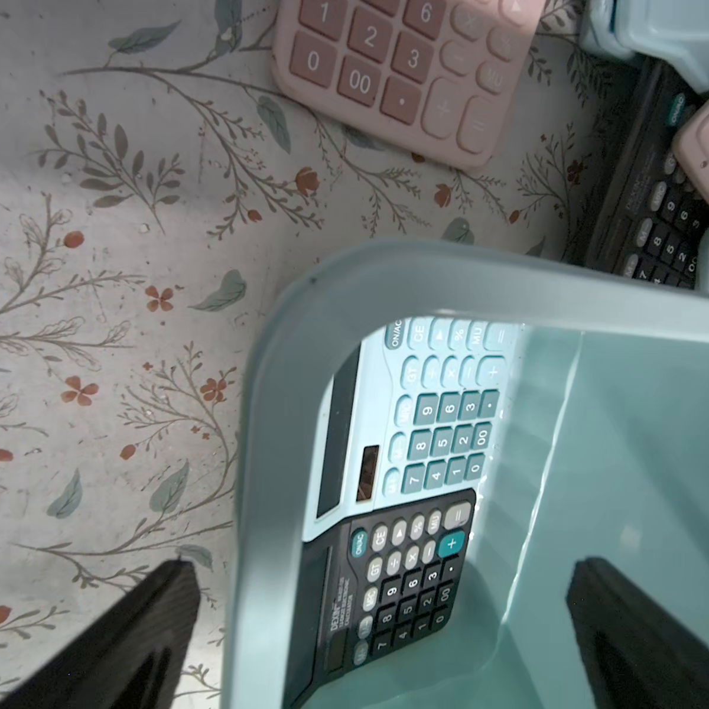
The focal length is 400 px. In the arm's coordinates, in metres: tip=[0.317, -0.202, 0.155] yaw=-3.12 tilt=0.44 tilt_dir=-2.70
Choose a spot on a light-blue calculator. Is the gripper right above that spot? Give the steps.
Light-blue calculator: at (437, 424)
Where the gripper would land: (276, 379)
Offset right in the image ≈ 0.088 m
Offset up in the image ≈ -0.031 m
Image right, in the arm's axes = (cos(yaw), sin(yaw)) = (cos(-3.12), sin(-3.12)) = (-1.000, -0.022)
Image up, in the arm's axes = (-sin(yaw), cos(yaw)) = (0.022, -1.000)
Move = offset right × image right + offset up × image up = 0.088 × (-1.000, -0.022) + (-0.031) × (0.022, -1.000) = (-0.089, 0.029) m
Goal = tip + move = (0.317, -0.202) + (-0.089, 0.029) = (0.228, -0.173) m
Length of the move = √((-0.089)² + 0.029²) = 0.094 m
Lined up (within 0.02 m)? 0.094 ≥ 0.02, so no
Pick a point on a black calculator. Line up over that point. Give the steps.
Black calculator: at (646, 202)
Where the gripper would land: (276, 379)
Offset right in the image ≈ 0.230 m
Offset up in the image ≈ 0.088 m
Image right, in the arm's axes = (cos(yaw), sin(yaw)) = (cos(-3.12), sin(-3.12)) = (-1.000, -0.022)
Image up, in the arm's axes = (-sin(yaw), cos(yaw)) = (0.022, -1.000)
Move = offset right × image right + offset up × image up = 0.230 × (-1.000, -0.022) + 0.088 × (0.022, -1.000) = (-0.228, -0.093) m
Goal = tip + move = (0.317, -0.202) + (-0.228, -0.093) = (0.089, -0.295) m
Length of the move = √((-0.228)² + (-0.093)²) = 0.246 m
Lined up already (within 0.02 m)? 0.246 ≥ 0.02, so no
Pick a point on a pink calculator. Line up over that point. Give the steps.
Pink calculator: at (400, 67)
Where the gripper would land: (276, 379)
Offset right in the image ≈ 0.063 m
Offset up in the image ≈ 0.141 m
Image right, in the arm's axes = (cos(yaw), sin(yaw)) = (cos(-3.12), sin(-3.12)) = (-1.000, -0.022)
Image up, in the arm's axes = (-sin(yaw), cos(yaw)) = (0.022, -1.000)
Move = offset right × image right + offset up × image up = 0.063 × (-1.000, -0.022) + 0.141 × (0.022, -1.000) = (-0.060, -0.142) m
Goal = tip + move = (0.317, -0.202) + (-0.060, -0.142) = (0.257, -0.344) m
Length of the move = √((-0.060)² + (-0.142)²) = 0.154 m
Lined up already (within 0.02 m)? 0.154 ≥ 0.02, so no
